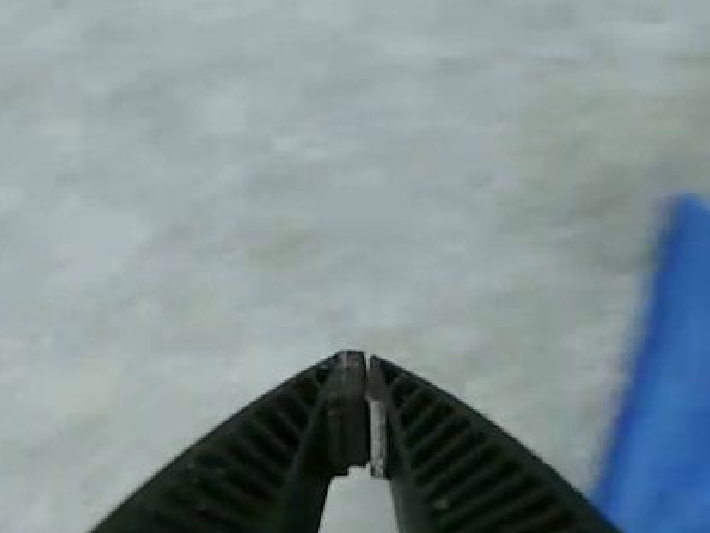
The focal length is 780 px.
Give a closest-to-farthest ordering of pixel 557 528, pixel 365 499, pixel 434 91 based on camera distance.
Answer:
pixel 557 528 → pixel 434 91 → pixel 365 499

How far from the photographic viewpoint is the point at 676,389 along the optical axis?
0.189m

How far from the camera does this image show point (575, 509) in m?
0.092

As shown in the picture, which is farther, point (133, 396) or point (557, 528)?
point (133, 396)

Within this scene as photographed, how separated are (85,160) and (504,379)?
113 millimetres

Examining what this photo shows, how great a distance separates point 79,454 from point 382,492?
77 mm

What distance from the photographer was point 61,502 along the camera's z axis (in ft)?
0.683

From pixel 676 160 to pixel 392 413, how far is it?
106 mm

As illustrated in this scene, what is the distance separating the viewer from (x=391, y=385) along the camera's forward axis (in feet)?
0.391

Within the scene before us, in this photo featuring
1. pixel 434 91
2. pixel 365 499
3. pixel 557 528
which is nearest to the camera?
pixel 557 528

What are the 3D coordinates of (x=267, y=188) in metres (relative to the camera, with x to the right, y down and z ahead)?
(-0.021, -0.018, 0.184)

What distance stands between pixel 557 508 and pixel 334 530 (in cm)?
12.4

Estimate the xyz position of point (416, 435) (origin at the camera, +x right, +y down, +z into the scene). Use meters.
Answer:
(0.009, 0.023, 0.109)

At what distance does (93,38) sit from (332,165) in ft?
0.197

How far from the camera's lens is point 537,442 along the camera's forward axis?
19.7cm

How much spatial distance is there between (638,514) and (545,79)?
0.361 feet

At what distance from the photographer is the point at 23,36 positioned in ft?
0.582

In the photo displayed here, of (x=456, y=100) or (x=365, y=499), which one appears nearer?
(x=456, y=100)

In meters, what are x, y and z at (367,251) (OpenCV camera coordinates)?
(0.003, -0.004, 0.187)

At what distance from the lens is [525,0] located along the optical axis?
6.77 inches

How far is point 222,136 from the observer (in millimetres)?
181

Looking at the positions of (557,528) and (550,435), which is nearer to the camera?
(557,528)

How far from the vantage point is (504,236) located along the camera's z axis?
0.608 feet
